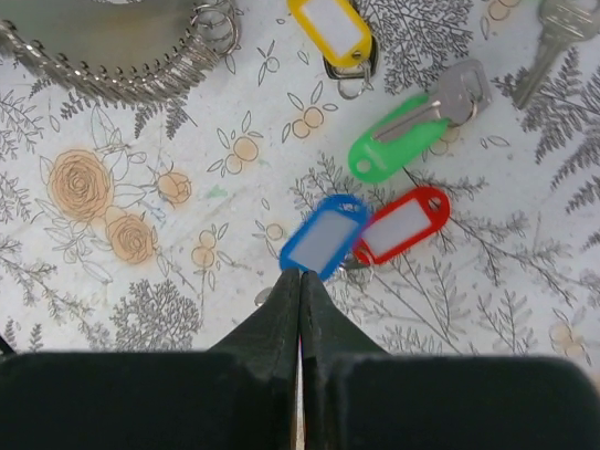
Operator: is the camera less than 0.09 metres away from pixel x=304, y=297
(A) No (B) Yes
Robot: A
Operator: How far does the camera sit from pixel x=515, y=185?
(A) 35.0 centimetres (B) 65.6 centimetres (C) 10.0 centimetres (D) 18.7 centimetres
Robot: D
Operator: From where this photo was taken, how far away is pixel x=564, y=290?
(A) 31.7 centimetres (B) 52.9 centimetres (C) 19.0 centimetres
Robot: C
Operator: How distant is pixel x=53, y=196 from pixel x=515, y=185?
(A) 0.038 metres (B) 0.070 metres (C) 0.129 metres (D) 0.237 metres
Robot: D
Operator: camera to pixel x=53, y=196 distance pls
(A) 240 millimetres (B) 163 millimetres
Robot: A
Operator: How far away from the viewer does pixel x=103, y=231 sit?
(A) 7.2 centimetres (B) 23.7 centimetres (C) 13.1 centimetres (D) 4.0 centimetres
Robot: B
